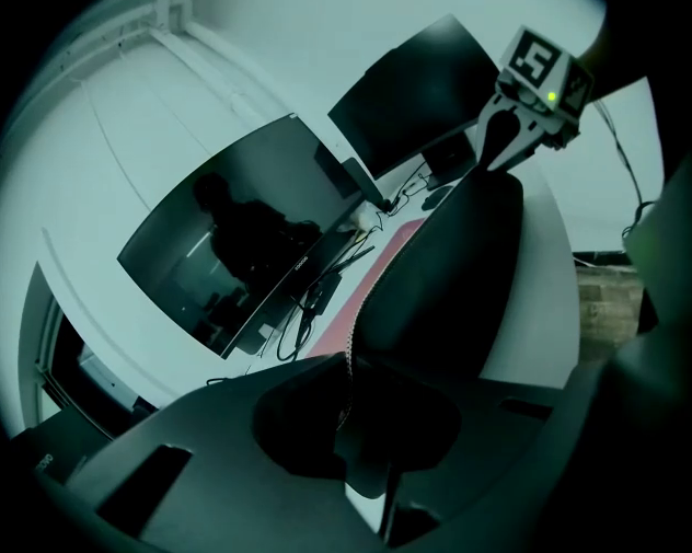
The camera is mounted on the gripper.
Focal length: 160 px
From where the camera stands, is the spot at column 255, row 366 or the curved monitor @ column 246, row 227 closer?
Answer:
curved monitor @ column 246, row 227
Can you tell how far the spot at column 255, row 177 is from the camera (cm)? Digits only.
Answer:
34.4
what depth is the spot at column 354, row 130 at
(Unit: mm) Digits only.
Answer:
480
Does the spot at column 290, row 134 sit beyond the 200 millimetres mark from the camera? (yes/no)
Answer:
yes
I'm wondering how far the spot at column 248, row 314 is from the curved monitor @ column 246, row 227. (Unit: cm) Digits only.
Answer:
20.7
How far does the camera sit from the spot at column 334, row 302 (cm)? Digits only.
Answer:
39.8
